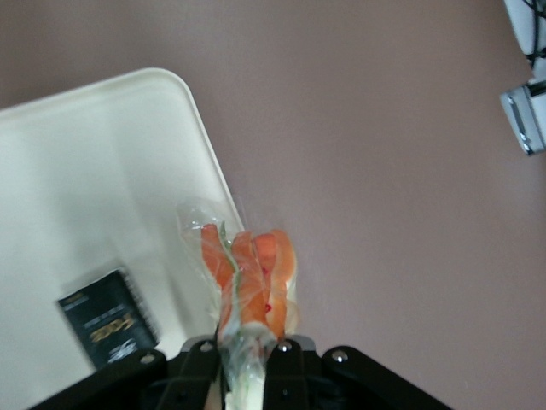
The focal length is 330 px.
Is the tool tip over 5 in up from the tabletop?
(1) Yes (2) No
(1)
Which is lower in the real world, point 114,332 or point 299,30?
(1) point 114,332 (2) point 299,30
(2)
